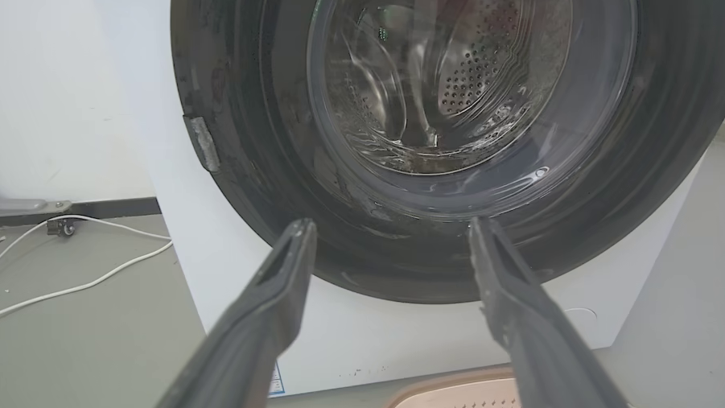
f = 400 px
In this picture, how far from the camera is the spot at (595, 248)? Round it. Approximately 43 cm
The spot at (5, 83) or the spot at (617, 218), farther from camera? The spot at (5, 83)
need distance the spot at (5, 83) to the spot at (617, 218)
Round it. Approximately 120 cm
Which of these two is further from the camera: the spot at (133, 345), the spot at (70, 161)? The spot at (70, 161)
